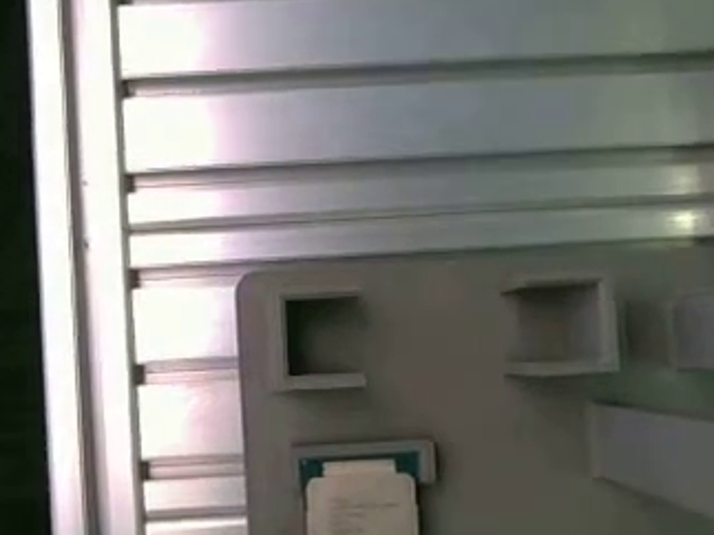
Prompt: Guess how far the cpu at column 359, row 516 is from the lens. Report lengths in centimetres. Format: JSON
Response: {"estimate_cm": 33.4}

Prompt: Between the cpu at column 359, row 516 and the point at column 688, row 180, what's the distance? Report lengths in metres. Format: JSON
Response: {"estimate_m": 0.196}

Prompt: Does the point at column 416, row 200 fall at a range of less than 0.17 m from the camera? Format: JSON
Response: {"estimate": false}

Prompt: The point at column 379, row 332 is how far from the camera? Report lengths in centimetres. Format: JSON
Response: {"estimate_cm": 35.7}

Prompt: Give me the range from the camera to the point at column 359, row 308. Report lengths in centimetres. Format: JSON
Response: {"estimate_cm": 35.7}

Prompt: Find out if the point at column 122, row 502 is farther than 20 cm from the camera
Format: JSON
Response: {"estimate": true}

